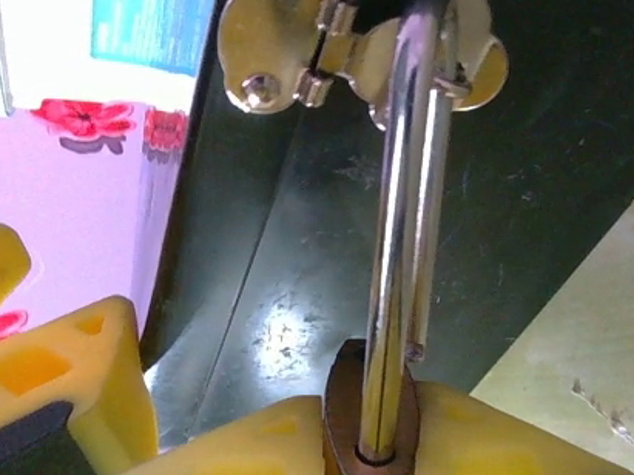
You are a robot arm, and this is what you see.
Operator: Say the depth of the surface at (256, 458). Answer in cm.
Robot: 7.4 cm
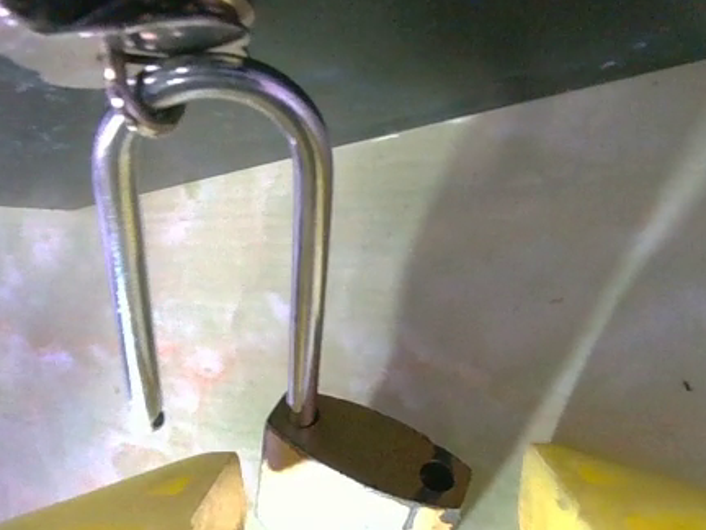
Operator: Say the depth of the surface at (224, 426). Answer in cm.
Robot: 13.5 cm
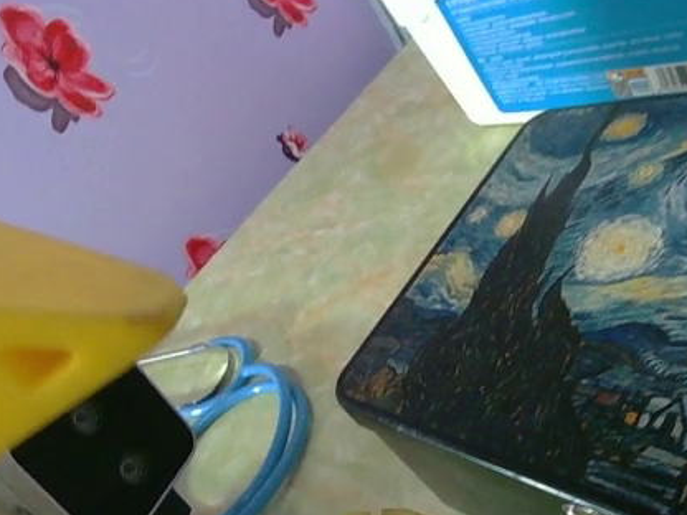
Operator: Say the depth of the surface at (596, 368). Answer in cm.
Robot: 19.1 cm
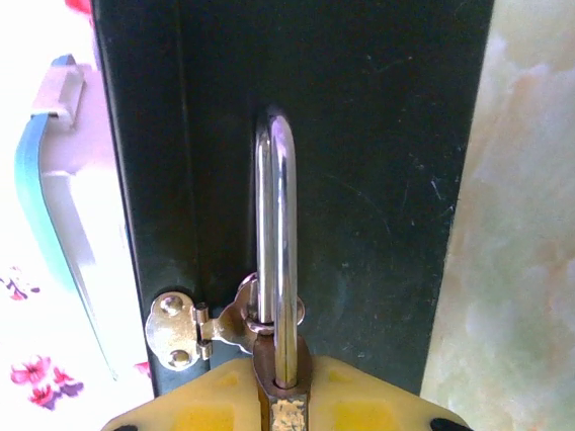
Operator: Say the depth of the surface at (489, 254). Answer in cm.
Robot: 9.8 cm
